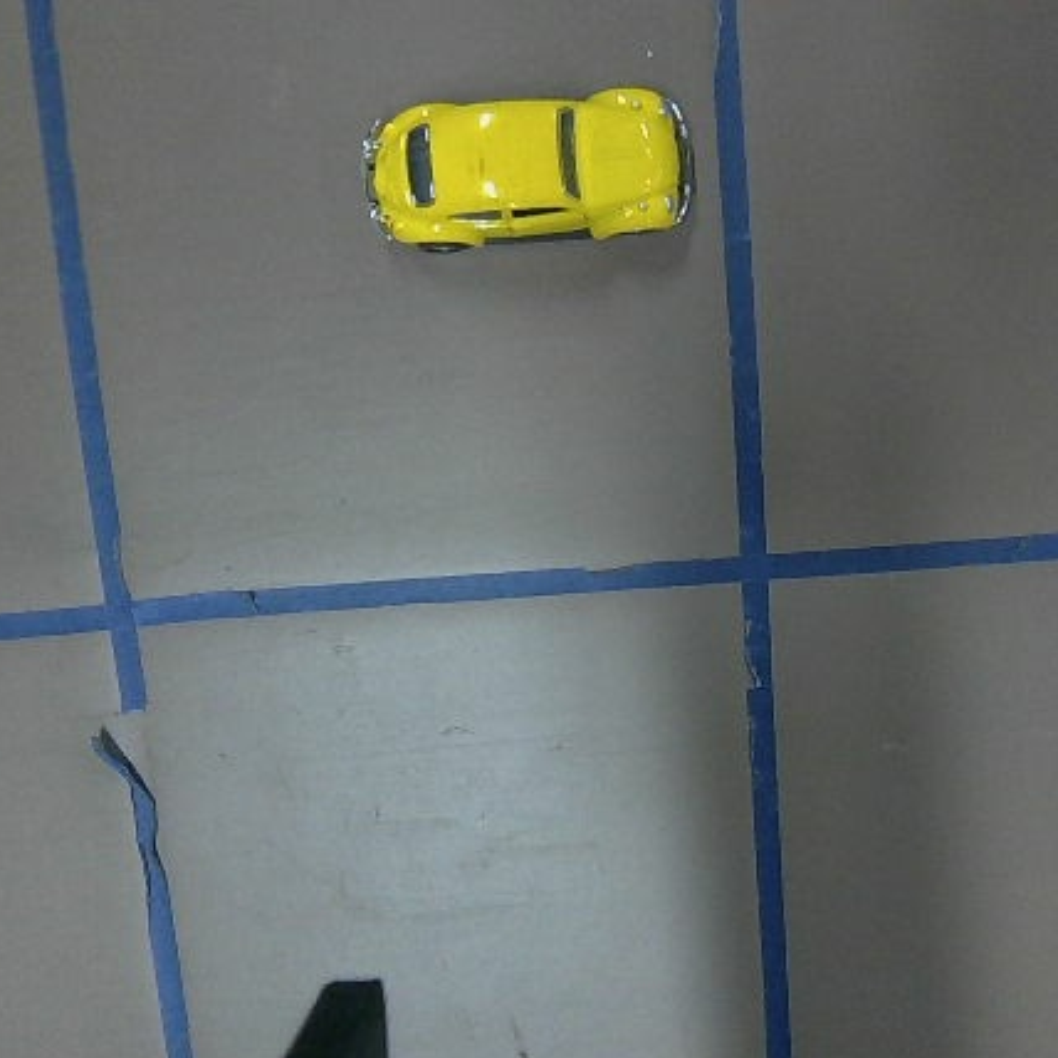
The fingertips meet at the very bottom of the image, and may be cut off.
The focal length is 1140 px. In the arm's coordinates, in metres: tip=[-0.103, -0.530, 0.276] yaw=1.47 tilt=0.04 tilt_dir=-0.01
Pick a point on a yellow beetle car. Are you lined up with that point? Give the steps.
Yellow beetle car: at (461, 174)
Where the gripper would land: (669, 640)
Gap right in the image ≈ -0.071 m
Gap up in the image ≈ 0.168 m
Image right, in the arm's axes = (cos(yaw), sin(yaw)) = (cos(1.47), sin(1.47)) = (0.101, 0.995)
Image up, in the arm's axes = (-sin(yaw), cos(yaw)) = (-0.995, 0.101)
Move = gap right · image right + gap up · image up = -0.071 · (0.101, 0.995) + 0.168 · (-0.995, 0.101) = (-0.174, -0.054) m
New position = tip + move = (-0.103, -0.530) + (-0.174, -0.054) = (-0.277, -0.584) m
Length of the move = √((-0.174)² + (-0.054)²) = 0.182 m
Lined up (within 0.02 m)? 0.182 ≥ 0.02, so no
